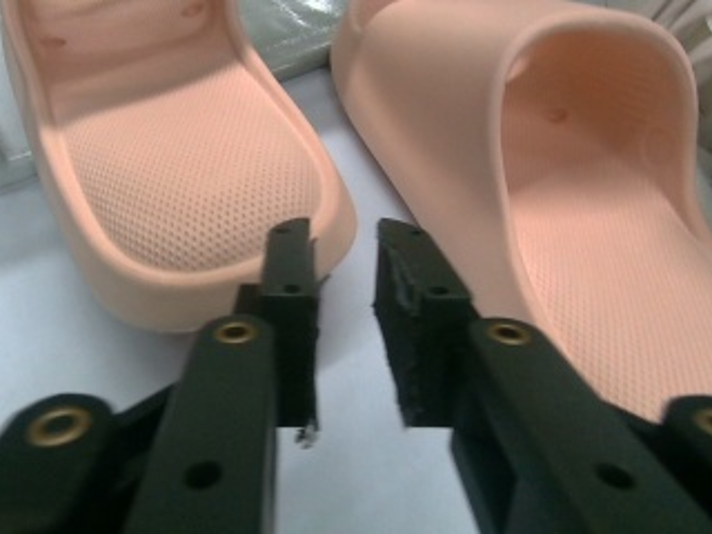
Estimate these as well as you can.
[request] For the spot at (699, 143) and the spot at (221, 406), whose distance to the camera is larger? Format: JSON
[reply] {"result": "spot at (699, 143)"}
[request] Okay, how far behind the spot at (10, 361) does the spot at (521, 85) sit, in inches? Format: JSON
[reply] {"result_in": 2.9}
[request] Depth reading at the spot at (539, 339), in inches? Format: JSON
[reply] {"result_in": 3.0}
[request] Checking: how far is the spot at (65, 332) from my camera right now, in inches? Format: JSON
[reply] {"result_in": 6.2}
